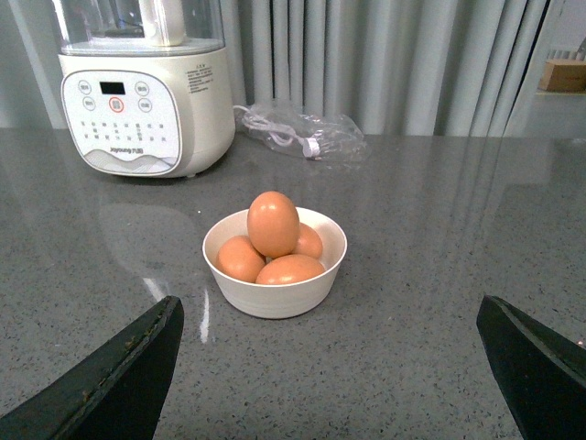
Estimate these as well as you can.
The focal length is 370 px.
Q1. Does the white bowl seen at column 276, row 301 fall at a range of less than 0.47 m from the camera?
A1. yes

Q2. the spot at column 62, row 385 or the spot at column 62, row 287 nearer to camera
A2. the spot at column 62, row 385

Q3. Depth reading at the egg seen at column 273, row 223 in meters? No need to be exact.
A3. ~0.29 m

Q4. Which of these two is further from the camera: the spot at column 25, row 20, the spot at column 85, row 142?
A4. the spot at column 25, row 20

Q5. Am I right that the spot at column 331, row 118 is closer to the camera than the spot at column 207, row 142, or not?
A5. no

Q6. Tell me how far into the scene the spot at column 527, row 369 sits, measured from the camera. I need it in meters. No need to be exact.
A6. ~0.08 m

